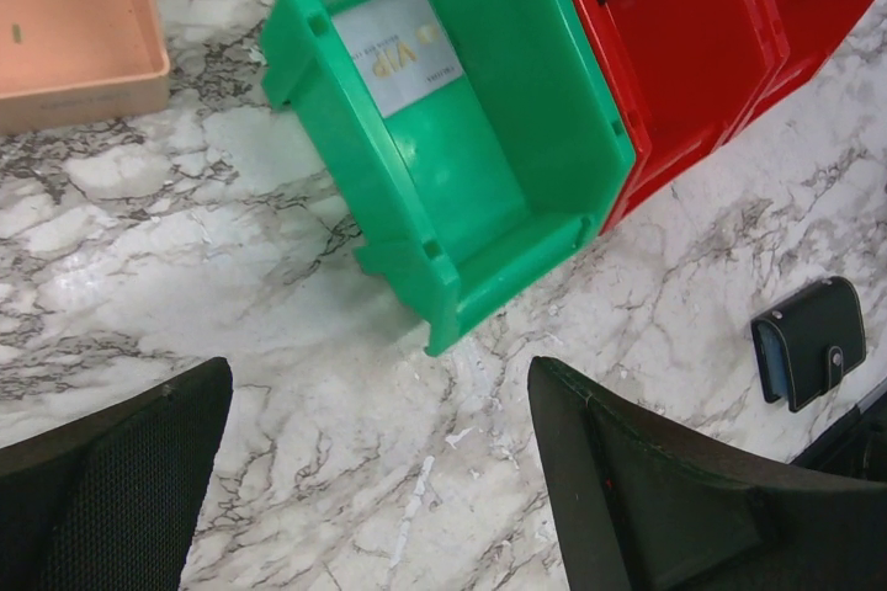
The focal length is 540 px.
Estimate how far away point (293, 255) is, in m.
0.26
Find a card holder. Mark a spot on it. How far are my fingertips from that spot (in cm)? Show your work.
Where the fingertips would meet: at (379, 368), depth ≈ 14.9 cm
Card holder: at (808, 333), depth ≈ 40.7 cm
Forward = object depth − fingertip depth = 40.7 − 14.9 = 25.8 cm
Right of the fingertips ≈ 31.8 cm
Down from the fingertips ≈ 0.5 cm
Straight-line distance = √(forward² + right² + down²) = √(25.8² + 31.8² + 0.5²) = 41.0 cm
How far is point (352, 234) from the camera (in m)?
0.28
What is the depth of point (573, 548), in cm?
11.3
